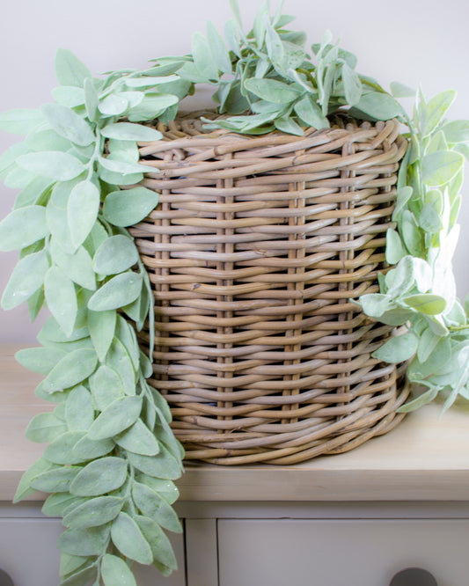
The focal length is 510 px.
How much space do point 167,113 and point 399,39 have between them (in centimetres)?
40

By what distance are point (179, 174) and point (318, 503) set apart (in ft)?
1.15

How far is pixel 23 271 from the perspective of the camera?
45cm

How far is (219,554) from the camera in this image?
0.53 meters

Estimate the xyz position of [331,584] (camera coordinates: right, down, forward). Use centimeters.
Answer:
(10, 31, 53)

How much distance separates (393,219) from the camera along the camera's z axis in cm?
49

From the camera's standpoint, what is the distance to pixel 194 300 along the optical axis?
0.46 m

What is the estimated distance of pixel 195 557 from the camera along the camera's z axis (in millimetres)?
524

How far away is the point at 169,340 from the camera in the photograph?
48 centimetres

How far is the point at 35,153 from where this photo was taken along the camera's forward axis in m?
0.43

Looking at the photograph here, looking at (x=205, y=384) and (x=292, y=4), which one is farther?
(x=292, y=4)

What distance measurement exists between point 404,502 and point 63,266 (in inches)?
15.9

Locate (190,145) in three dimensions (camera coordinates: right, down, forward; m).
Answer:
(-0.04, -0.13, 0.44)

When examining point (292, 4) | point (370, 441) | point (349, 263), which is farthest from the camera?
point (292, 4)

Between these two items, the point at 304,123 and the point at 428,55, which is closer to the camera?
the point at 304,123

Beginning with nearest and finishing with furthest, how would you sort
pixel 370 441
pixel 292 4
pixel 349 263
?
pixel 349 263 → pixel 370 441 → pixel 292 4

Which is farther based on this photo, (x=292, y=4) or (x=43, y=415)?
(x=292, y=4)

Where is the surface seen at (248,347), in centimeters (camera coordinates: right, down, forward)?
(1, 5, 47)

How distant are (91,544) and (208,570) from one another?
149 mm

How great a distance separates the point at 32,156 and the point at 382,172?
0.31 meters

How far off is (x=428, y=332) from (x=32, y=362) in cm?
39

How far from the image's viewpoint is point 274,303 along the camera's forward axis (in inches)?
18.1

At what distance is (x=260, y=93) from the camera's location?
462 mm
